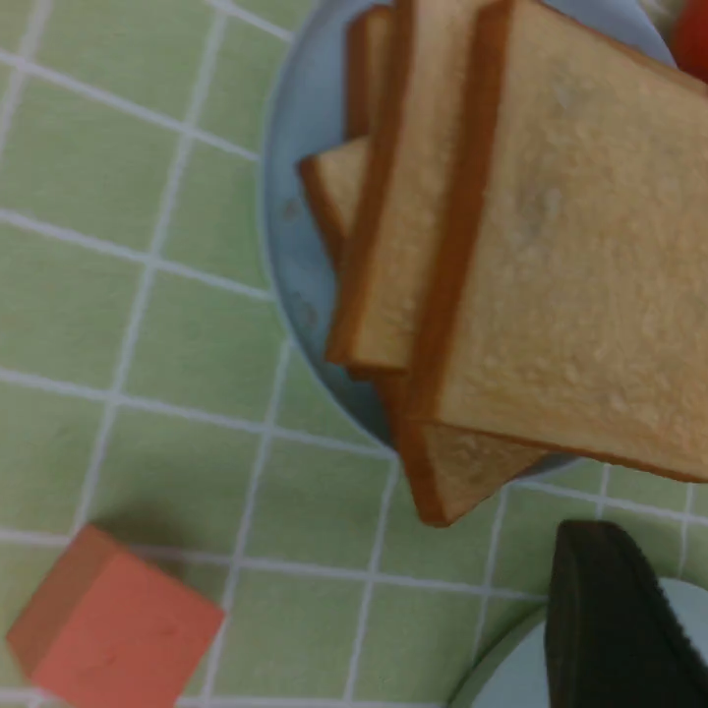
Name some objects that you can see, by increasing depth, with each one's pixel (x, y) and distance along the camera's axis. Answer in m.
- red cube: [105, 627], 0.215 m
- bread slice: [331, 180], 0.253 m
- bread slice: [449, 472], 0.265 m
- bread slice: [369, 35], 0.274 m
- gray oval plate: [306, 109], 0.275 m

